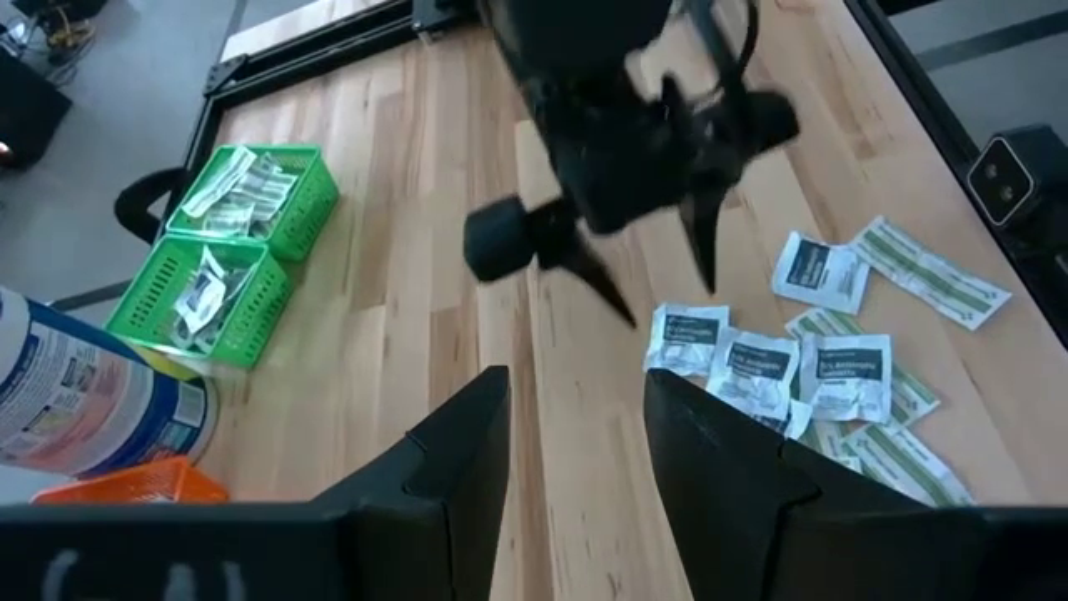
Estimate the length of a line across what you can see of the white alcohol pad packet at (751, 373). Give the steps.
Real size ≈ 4.8 cm
Endpoints: (712, 365), (790, 381)
Apparent size = √((790 − 712)² + (381 − 365)²) = 80 px
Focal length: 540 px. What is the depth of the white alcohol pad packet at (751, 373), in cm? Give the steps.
Distance = focal length × real size / apparent size = 540 × 4.8 / 80 = 32.4 cm
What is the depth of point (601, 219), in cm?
24.8
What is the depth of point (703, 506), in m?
0.079
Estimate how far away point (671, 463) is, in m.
0.091
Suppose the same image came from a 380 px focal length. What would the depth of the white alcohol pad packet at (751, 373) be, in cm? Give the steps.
Distance = focal length × real size / apparent size = 380 × 4.8 / 80 = 22.8 cm
